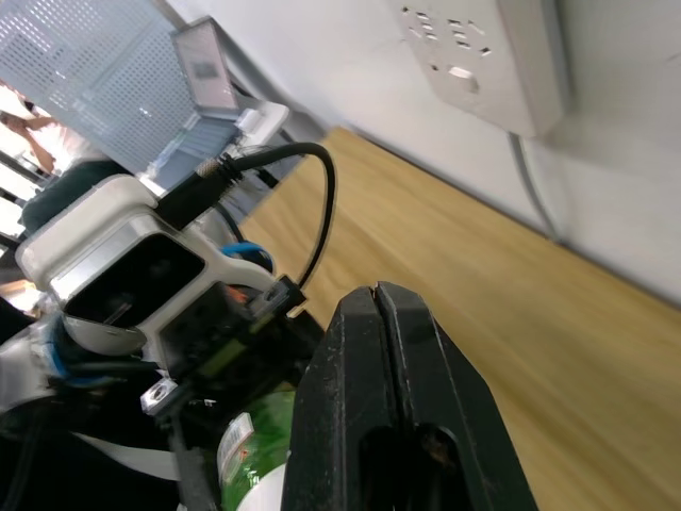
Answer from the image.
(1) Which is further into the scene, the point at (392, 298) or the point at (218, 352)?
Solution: point at (218, 352)
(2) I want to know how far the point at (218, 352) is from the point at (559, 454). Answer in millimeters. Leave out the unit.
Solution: 252
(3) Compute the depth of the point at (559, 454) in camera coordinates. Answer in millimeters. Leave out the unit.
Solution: 281
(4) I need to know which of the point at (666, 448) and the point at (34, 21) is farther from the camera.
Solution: point at (34, 21)
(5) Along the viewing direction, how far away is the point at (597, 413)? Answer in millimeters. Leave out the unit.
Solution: 281
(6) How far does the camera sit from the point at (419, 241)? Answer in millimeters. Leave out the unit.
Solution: 457
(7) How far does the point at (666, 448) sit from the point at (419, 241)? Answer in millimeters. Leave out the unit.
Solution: 269
